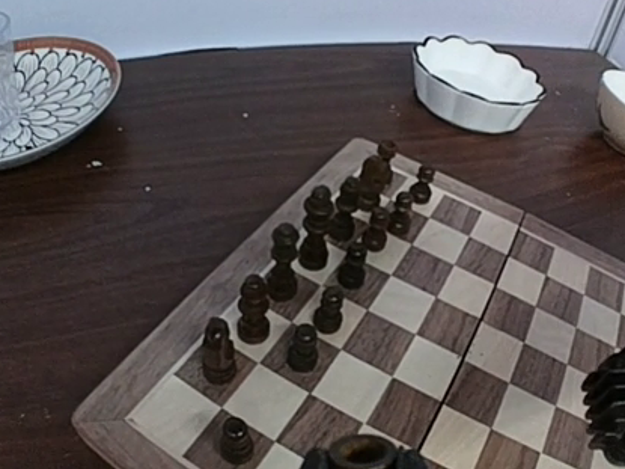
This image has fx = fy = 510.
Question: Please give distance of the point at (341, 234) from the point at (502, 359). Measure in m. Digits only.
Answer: 0.121

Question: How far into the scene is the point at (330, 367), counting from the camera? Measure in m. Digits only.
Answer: 0.250

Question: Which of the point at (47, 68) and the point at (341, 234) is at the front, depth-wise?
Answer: point at (341, 234)

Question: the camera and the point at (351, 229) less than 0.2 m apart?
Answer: no

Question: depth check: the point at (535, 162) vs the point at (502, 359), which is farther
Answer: point at (535, 162)

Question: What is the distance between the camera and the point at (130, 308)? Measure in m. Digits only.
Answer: 0.289

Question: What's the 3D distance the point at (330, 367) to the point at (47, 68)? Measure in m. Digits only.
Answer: 0.401

